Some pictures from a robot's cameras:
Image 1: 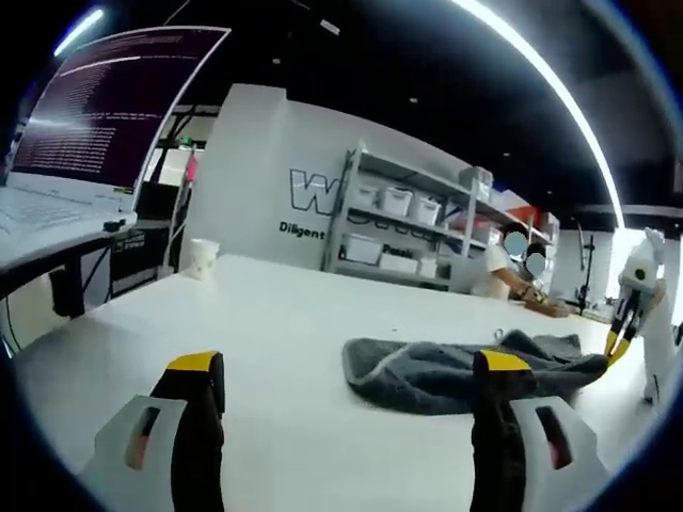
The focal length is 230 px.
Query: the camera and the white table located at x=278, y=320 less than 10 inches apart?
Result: no
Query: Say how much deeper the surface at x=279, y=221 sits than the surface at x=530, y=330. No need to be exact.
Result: 77 inches
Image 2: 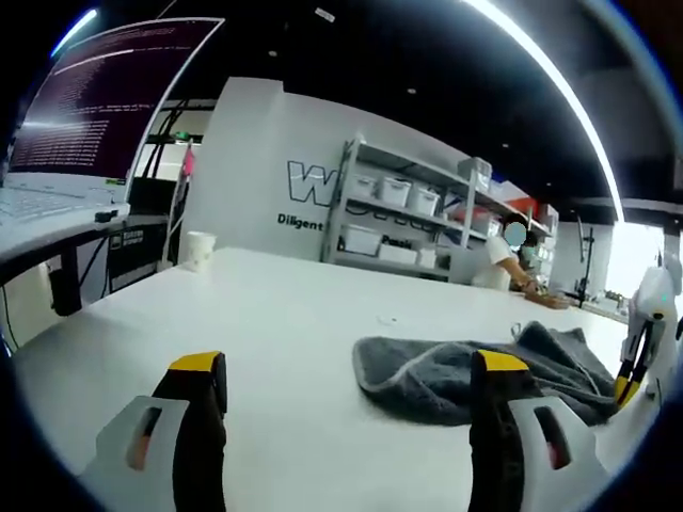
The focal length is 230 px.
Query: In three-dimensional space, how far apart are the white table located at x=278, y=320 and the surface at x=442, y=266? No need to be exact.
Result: 116 inches
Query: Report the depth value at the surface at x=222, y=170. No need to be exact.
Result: 84 inches
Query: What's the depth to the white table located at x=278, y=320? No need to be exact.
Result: 12 inches
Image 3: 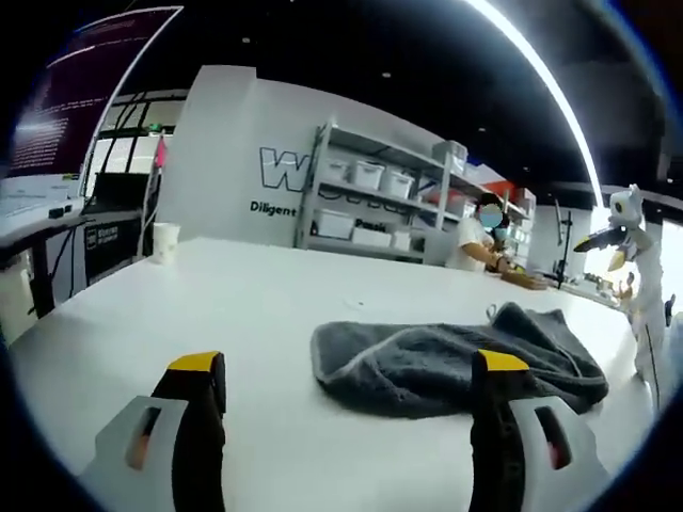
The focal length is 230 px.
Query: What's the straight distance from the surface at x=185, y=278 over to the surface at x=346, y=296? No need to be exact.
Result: 13 inches
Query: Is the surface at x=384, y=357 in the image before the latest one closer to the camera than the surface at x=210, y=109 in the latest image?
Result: yes
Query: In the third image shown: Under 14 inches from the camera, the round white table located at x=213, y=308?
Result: yes
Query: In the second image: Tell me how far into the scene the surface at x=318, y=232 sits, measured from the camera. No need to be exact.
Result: 103 inches
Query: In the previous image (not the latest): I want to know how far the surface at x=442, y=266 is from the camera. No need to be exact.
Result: 114 inches
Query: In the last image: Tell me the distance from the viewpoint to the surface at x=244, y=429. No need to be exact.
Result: 4 inches
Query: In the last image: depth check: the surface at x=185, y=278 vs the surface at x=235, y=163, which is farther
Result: the surface at x=235, y=163
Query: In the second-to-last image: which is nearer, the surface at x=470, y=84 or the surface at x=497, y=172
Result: the surface at x=470, y=84
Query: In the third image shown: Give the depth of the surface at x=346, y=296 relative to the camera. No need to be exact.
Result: 18 inches
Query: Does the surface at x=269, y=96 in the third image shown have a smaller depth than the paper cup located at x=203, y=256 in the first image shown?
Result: no
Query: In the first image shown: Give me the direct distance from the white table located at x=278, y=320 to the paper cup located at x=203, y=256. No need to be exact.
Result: 9 inches
